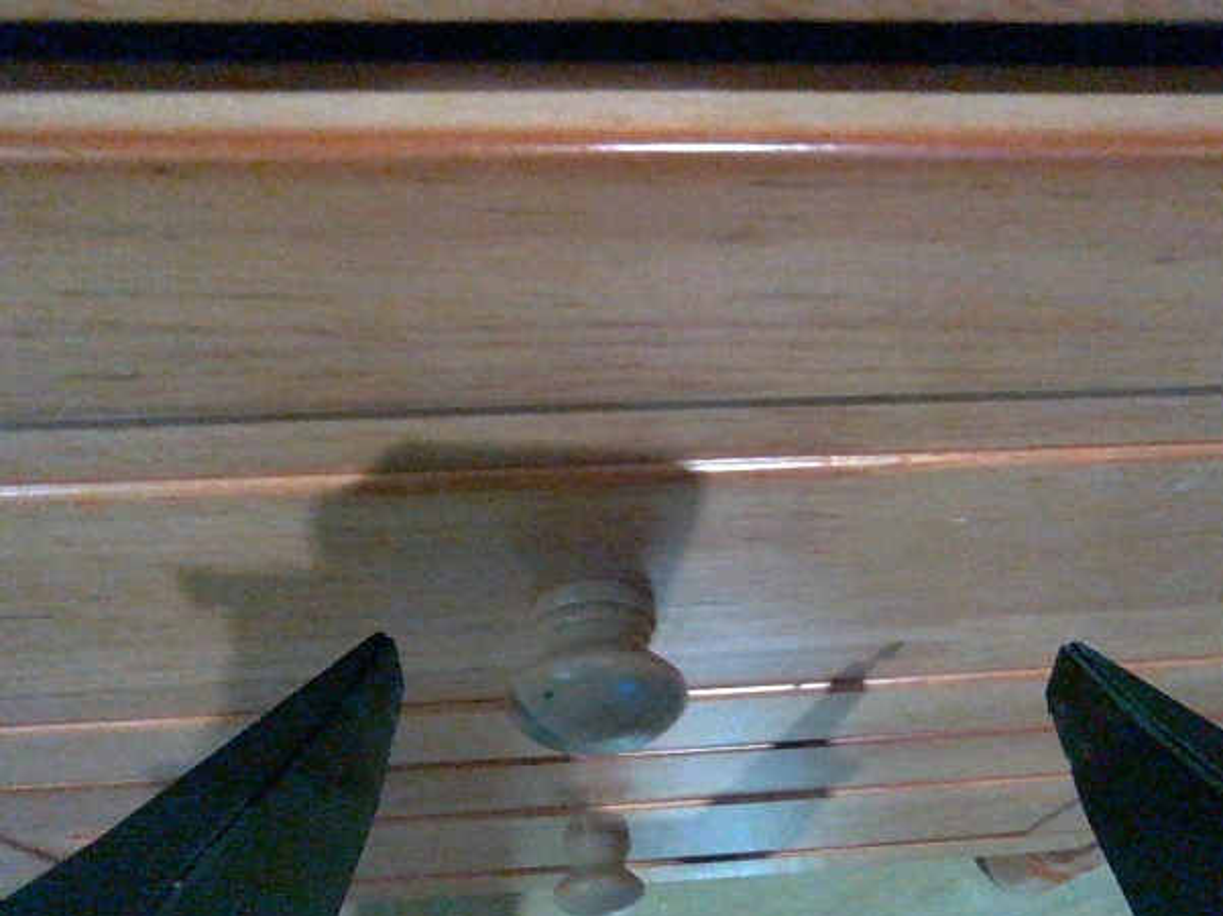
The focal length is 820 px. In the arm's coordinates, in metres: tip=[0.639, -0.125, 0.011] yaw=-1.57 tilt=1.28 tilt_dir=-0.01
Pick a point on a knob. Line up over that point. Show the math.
Knob: at (599, 674)
Going straight down, the gripper lands at: (718, 684)
Offset right in the picture ≈ -0.016 m
Offset up in the picture ≈ -0.002 m
Picture right, in the arm's axes = (cos(yaw), sin(yaw)) = (cos(-1.57), sin(-1.57)) = (0.001, -1.000)
Picture up, in the arm's axes = (-sin(yaw), cos(yaw)) = (1.000, 0.001)
Move = offset right × picture right + offset up × picture up = -0.016 × (0.001, -1.000) + (-0.002) × (1.000, 0.001) = (-0.002, 0.016) m
New position = tip + move = (0.639, -0.125) + (-0.002, 0.016) = (0.637, -0.109) m
Distance to move = √((-0.002)² + 0.016²) = 0.016 m
Lined up to begin with (within 0.02 m)? 0.016 < 0.02, so yes
